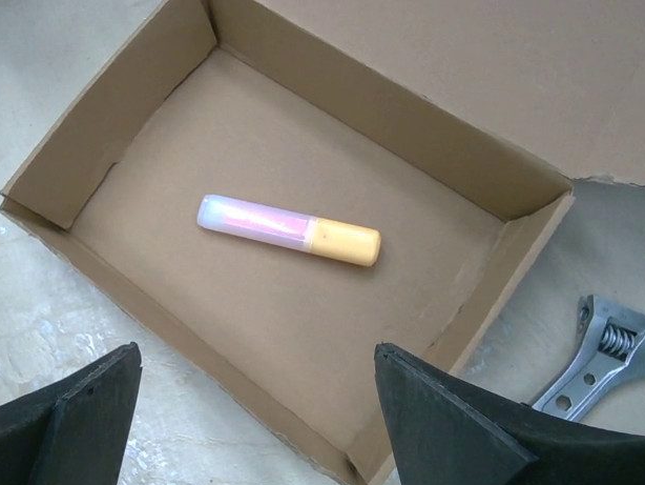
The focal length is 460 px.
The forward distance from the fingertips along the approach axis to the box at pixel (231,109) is 22.2 centimetres.
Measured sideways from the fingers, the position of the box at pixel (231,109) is 2.1 centimetres to the left.
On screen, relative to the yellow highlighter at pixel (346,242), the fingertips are lower.
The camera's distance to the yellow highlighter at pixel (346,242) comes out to 28.0 centimetres.
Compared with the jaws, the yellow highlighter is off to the right.
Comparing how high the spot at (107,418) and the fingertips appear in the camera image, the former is lower.
